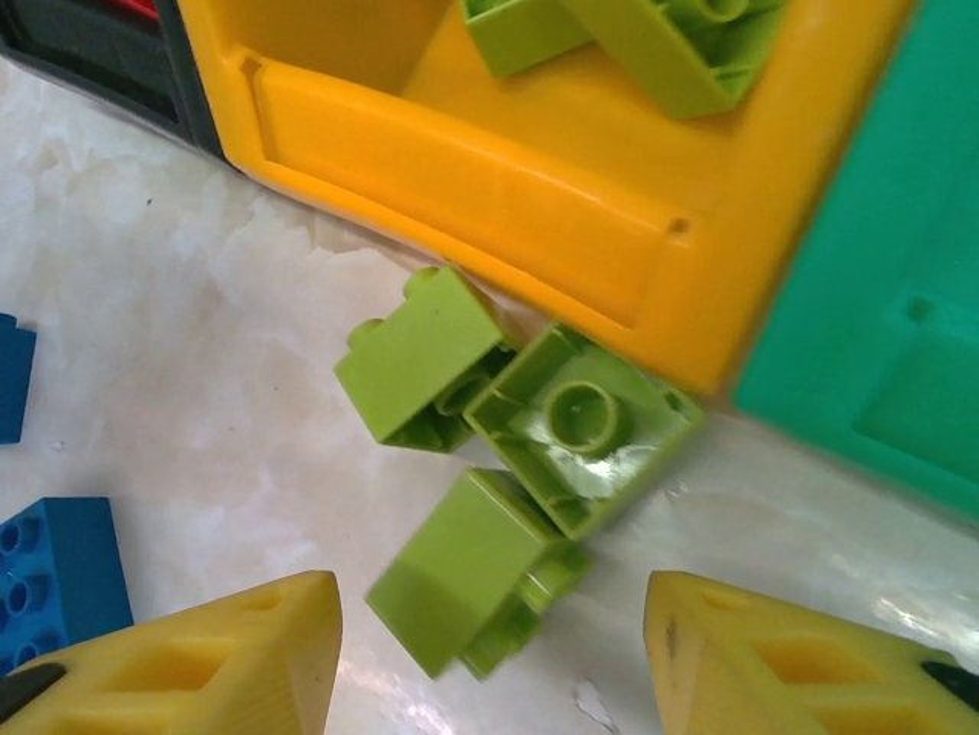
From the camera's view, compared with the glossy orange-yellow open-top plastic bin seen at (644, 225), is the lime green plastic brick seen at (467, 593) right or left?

Left.

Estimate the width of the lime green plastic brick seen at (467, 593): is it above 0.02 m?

Yes.

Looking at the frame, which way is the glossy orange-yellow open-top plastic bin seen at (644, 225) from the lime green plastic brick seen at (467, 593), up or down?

Up.

